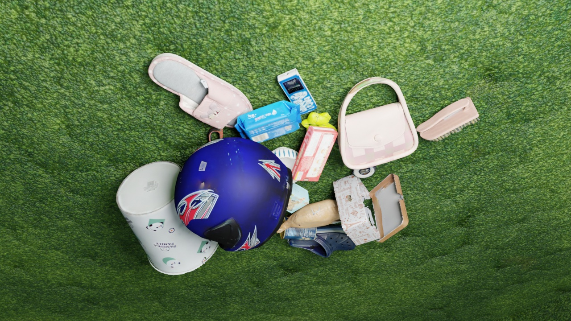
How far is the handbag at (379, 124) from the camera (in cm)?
99.2
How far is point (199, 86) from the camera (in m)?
0.89
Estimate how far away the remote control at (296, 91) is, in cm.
94.3
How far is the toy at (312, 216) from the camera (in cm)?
127.8
